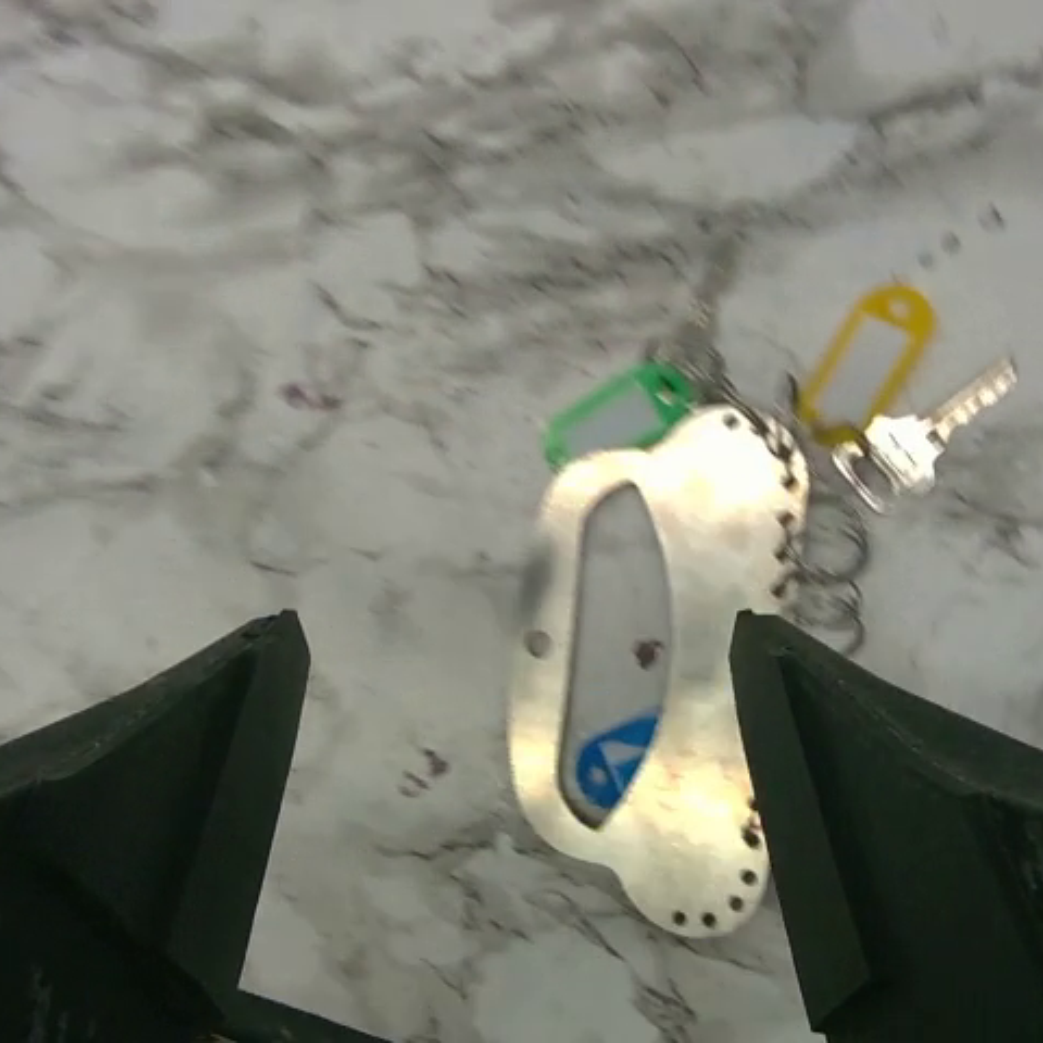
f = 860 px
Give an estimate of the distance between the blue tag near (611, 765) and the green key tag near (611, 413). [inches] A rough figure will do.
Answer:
About 4 inches
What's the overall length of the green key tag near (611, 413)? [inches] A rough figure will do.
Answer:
About 2 inches
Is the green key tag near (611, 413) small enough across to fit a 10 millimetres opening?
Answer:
No
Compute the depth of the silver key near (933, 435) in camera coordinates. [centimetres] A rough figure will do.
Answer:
About 23 centimetres
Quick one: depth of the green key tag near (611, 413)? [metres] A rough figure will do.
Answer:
About 0.26 metres
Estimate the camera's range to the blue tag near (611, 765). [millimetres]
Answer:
About 257 millimetres
